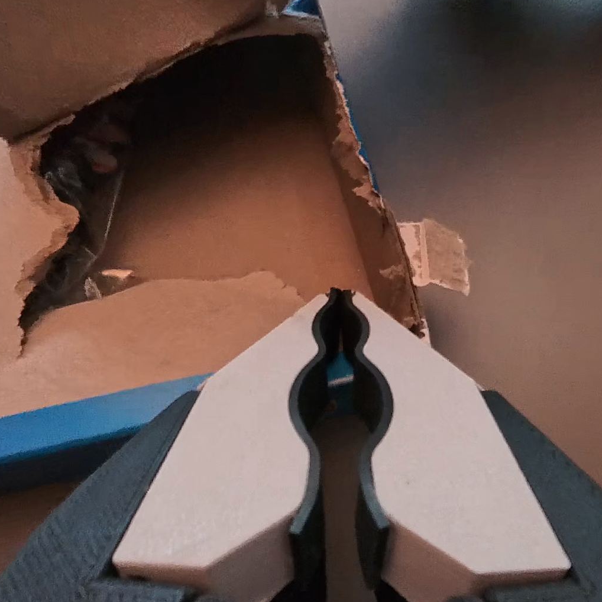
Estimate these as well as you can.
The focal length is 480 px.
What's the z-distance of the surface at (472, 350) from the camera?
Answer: It's roughly 0.163 metres from the lens.
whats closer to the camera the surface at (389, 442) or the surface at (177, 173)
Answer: The surface at (389, 442) is closer.
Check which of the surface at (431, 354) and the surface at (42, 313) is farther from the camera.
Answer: The surface at (42, 313) sits farther back.
